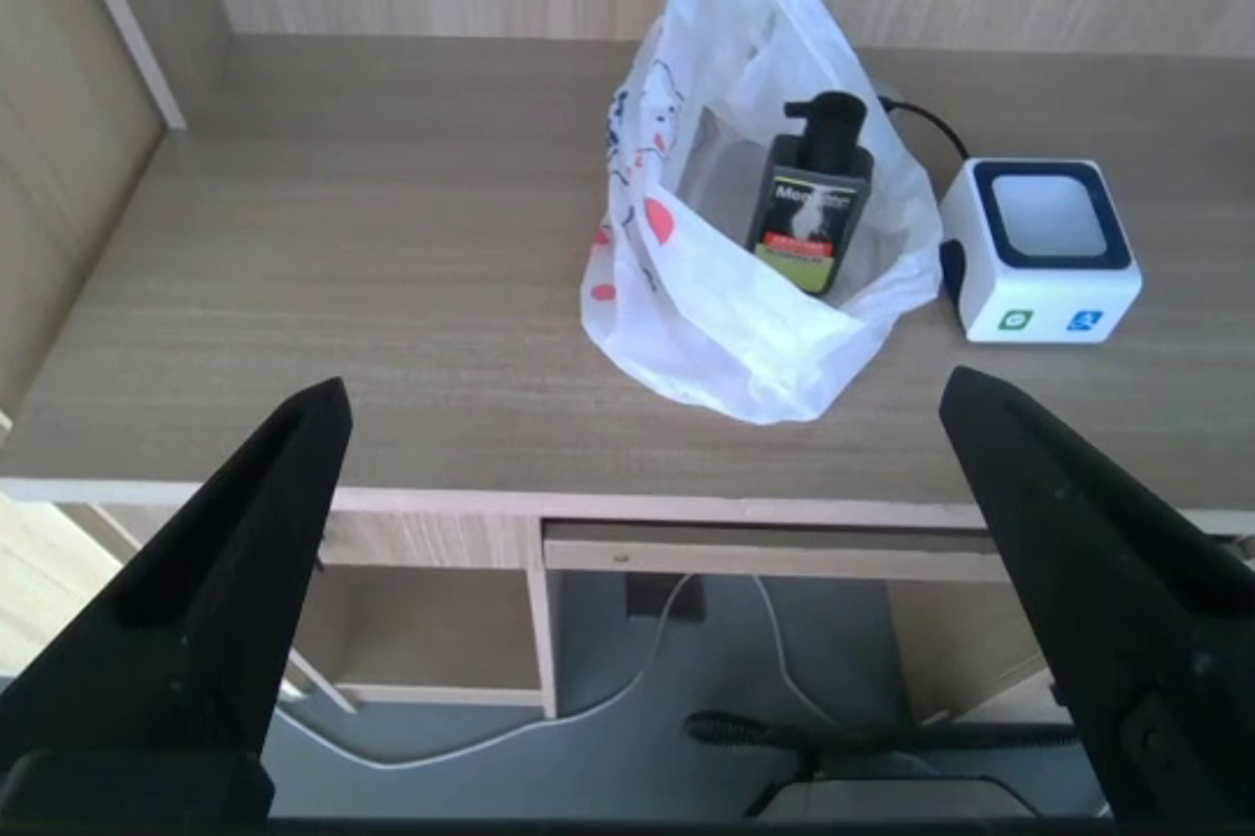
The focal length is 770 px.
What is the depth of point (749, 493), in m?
0.43
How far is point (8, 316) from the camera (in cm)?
47.4
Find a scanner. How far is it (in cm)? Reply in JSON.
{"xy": [1037, 233], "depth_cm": 47.6}
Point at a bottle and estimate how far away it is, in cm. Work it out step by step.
Pixel: (812, 198)
Edge pixels: (766, 170), (864, 207)
Size in the image = sqrt((864 - 766)^2 + (207 - 170)^2) = 105 px
Physical size ≈ 6.2 cm
Depth = focal length * physical size / size in the image = 770 * 6.2 / 105 = 45.5 cm
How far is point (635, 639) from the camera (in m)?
1.09
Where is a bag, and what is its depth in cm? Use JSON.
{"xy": [723, 326], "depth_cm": 41.7}
